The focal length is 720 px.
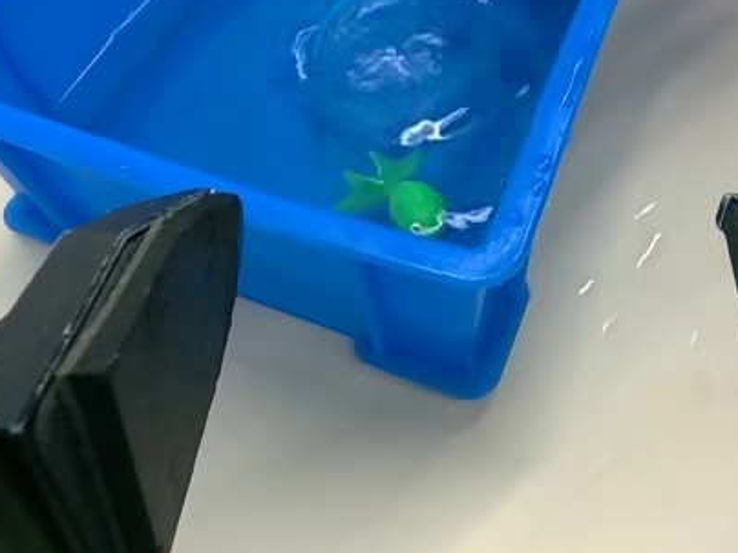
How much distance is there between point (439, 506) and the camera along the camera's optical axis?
21.7 cm

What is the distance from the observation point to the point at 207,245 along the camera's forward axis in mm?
84

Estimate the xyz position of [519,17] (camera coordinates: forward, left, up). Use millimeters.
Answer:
(289, -62, 107)

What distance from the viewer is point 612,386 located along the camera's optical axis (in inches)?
8.99

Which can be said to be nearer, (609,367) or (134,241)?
(134,241)

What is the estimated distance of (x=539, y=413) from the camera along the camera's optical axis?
8.93 inches

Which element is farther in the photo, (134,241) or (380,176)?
(380,176)

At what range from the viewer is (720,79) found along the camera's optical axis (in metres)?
0.292

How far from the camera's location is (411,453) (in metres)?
0.224

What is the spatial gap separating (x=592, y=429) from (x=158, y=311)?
0.607ft

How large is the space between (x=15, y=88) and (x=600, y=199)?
0.207 metres

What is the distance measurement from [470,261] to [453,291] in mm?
15

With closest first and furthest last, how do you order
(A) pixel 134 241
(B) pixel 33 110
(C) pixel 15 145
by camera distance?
1. (A) pixel 134 241
2. (C) pixel 15 145
3. (B) pixel 33 110

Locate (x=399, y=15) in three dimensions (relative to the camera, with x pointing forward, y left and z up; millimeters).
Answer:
(292, -12, 108)

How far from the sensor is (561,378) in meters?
0.231

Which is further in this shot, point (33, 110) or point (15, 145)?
point (33, 110)

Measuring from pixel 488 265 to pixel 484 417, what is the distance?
78 mm

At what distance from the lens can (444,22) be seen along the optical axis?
287 mm

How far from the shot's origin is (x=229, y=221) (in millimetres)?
93

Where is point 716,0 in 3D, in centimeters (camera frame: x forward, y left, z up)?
(31.6, -16.2, 12.9)

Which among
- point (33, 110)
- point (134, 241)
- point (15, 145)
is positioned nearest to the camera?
point (134, 241)

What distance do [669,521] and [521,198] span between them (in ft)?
0.366
